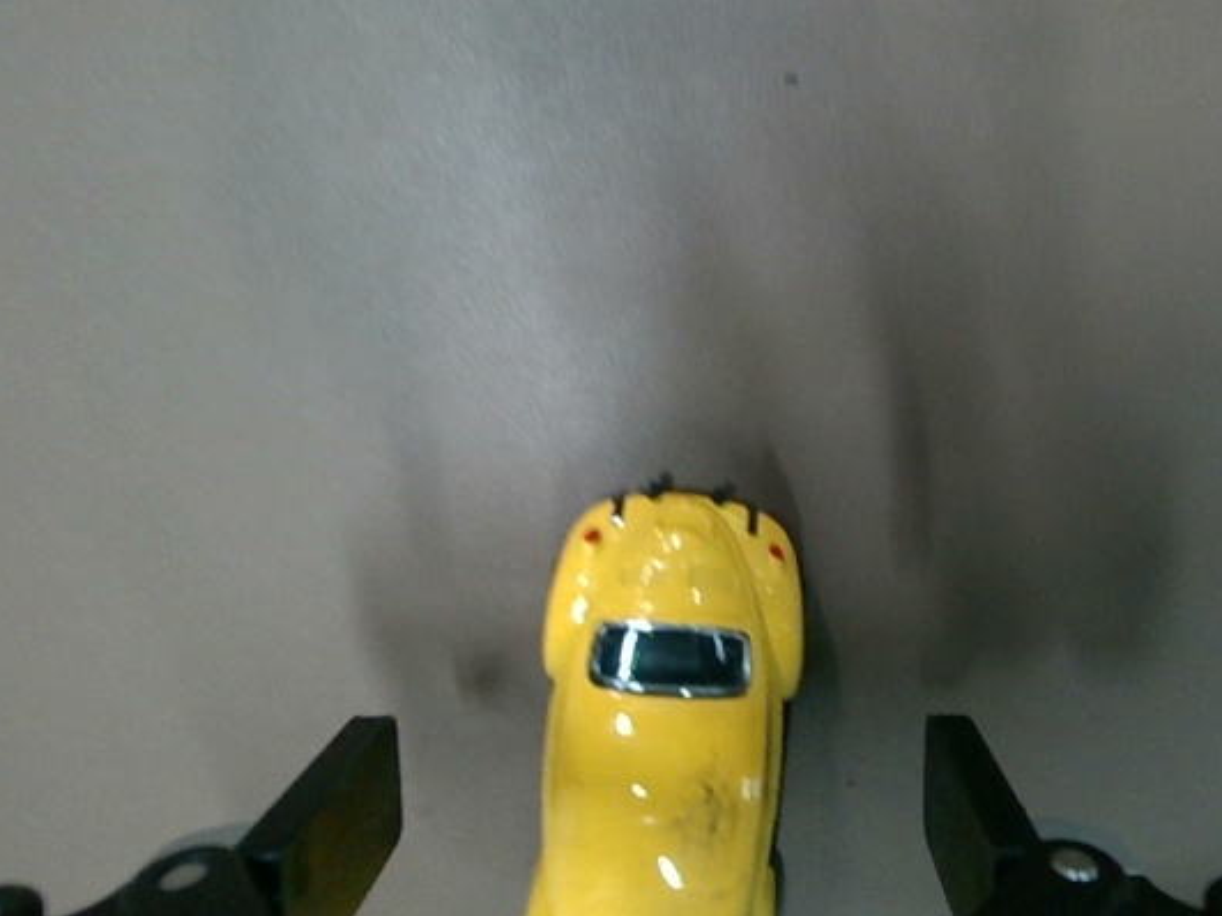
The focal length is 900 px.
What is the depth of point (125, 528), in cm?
15.9
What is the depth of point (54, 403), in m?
0.155
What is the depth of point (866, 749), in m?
0.169
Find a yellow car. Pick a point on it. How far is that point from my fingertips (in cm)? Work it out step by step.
Where the fingertips would meet: at (664, 731), depth ~ 16.4 cm
Yellow car: at (675, 636), depth ~ 13.5 cm
Forward = object depth - fingertip depth = 13.5 - 16.4 = -2.9 cm
Right of the fingertips ~ 0.3 cm
Down from the fingertips ~ -2.5 cm
Total distance = sqrt(forward**2 + right**2 + down**2) = sqrt((-2.9)**2 + 0.3**2 + (-2.5)**2) = 3.8 cm
